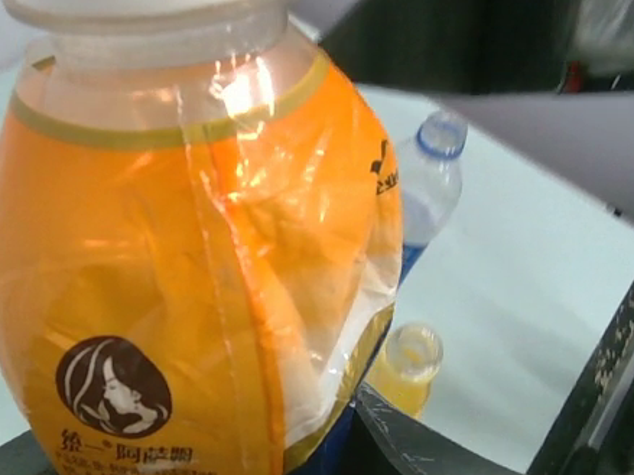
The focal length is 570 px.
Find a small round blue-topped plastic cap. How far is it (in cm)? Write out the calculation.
Location: (444, 130)
Edges: (420, 128), (464, 142)
Apparent size = sqrt((464 - 420)^2 + (142 - 128)^2) = 46 px
Real size ≈ 2.9 cm
Depth = focal length * real size / apparent size = 570 * 2.9 / 46 = 35.9 cm
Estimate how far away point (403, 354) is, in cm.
28.9
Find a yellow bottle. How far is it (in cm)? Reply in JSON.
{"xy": [407, 361], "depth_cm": 28.8}
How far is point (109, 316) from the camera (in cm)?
6.9
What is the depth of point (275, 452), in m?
0.077
